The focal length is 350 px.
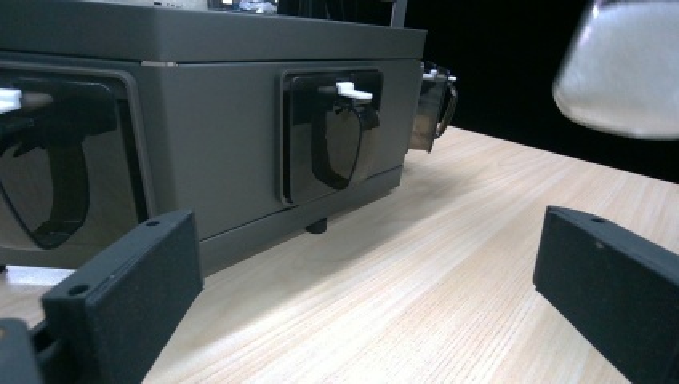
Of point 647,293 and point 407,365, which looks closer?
point 647,293

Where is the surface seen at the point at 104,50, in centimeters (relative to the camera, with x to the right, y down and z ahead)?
(-9.0, -5.4, 13.2)

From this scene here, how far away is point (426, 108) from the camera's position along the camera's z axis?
315mm

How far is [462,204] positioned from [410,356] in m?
0.192

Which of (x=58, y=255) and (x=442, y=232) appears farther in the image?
(x=442, y=232)

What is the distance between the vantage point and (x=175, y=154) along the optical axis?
6.03 inches

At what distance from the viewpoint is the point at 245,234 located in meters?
0.203

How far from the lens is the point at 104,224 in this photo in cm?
16.0

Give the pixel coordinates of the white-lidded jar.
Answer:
[625,72]

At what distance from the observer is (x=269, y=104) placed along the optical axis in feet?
0.593

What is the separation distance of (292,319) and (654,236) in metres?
0.321

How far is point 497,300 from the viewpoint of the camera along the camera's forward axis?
20.0 centimetres

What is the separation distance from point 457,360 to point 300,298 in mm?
83

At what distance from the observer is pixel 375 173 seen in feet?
0.938

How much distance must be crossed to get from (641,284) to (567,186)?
386 millimetres

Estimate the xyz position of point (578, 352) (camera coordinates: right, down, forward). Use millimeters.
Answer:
(117, 79, 169)

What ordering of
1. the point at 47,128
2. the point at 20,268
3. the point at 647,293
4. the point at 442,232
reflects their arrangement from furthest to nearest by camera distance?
the point at 442,232, the point at 20,268, the point at 47,128, the point at 647,293

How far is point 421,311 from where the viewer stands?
0.187 meters
